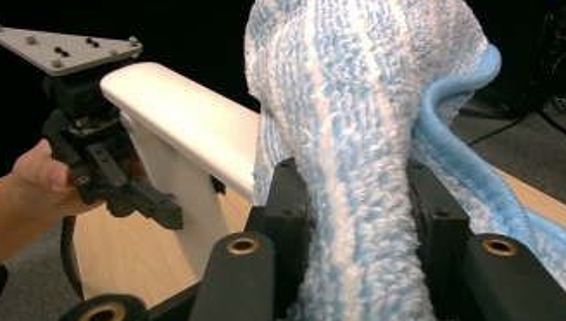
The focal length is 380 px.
[request] The spot at pixel <345, 283> is how far from the camera?
A: 7.0cm
B: 3.8cm
[reply] A: 7.0cm
[request] What's the camera's distance to the spot at pixel <30, 233>?
A: 68.7cm
B: 36.0cm
[reply] B: 36.0cm
[request] How far into the scene is the spot at pixel <171, 135>, counting from the camera?
A: 18.6cm
B: 32.1cm
[reply] A: 18.6cm
[request] Estimate how far from the lens the spot at pixel <427, 116> is.
A: 6.5cm
B: 15.6cm
C: 10.1cm
D: 4.2cm
[reply] C: 10.1cm
[request] I want to know how far the spot at pixel <377, 166> is from the camera.
A: 8.1cm
B: 17.7cm
[reply] A: 8.1cm
[request] Camera-to-spot at pixel <337, 44> range?
A: 9.9cm
B: 2.8cm
C: 1.5cm
D: 5.3cm
[reply] A: 9.9cm
[request] Guess how far the spot at pixel <12, 270> is from the lens.
A: 270.5cm
B: 145.5cm
C: 78.3cm
D: 502.8cm
[reply] B: 145.5cm
